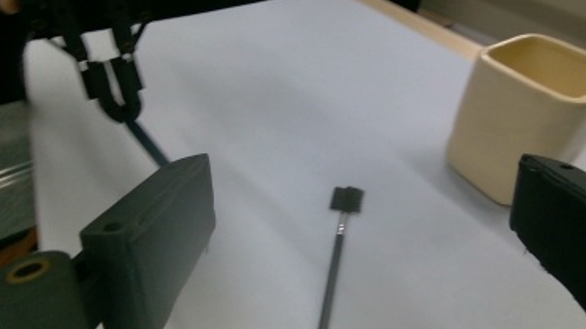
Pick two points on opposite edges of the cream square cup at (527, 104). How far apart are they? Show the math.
Physical span ≈ 13.1 cm
Opposite edges: (471, 181), (571, 45)
Span in pixels = √((571 - 471)² + (181 - 45)²) = 169 px
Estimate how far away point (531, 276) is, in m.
0.24
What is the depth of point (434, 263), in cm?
24.4
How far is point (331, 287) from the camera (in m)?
0.23
